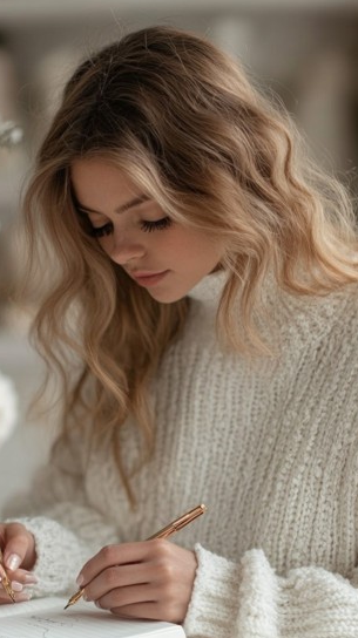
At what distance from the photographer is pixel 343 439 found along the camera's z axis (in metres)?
1.40

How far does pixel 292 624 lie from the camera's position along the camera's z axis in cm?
123

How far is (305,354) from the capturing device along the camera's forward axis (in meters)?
1.48

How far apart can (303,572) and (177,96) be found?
0.53 m

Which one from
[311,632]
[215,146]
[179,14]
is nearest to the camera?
[311,632]

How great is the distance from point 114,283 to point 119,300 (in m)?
0.04

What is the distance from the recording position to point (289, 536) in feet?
4.65

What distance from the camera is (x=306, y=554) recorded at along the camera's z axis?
4.62 feet

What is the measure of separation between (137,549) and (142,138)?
0.46m

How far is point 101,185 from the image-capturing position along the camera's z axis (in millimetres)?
1428

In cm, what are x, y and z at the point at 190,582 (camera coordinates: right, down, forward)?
(1, 26, 125)

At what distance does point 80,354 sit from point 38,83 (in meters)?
1.56

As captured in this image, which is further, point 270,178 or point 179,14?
point 179,14

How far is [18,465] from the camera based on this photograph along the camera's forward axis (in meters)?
2.96

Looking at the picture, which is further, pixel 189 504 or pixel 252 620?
pixel 189 504

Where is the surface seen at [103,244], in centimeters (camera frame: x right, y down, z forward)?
(-9, -9, 153)

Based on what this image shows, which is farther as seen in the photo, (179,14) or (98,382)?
(179,14)

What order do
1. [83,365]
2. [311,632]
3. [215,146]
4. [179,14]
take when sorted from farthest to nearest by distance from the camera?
[179,14], [83,365], [215,146], [311,632]

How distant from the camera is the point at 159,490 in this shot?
5.13 ft

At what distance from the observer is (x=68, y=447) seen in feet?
5.56

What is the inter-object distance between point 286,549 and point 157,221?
1.28 feet

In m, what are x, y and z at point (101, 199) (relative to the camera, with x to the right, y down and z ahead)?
(-0.09, -0.13, 1.44)

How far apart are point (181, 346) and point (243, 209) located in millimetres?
256
